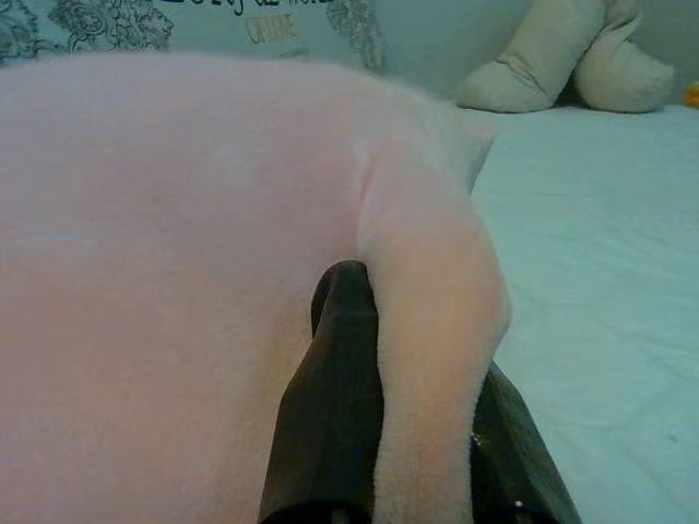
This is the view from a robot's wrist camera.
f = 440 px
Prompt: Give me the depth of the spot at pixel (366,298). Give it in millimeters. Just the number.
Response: 73

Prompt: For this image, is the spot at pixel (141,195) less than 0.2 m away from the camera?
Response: Yes

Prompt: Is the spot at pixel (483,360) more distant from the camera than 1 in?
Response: Yes

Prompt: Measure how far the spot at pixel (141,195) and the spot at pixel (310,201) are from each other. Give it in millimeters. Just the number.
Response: 42

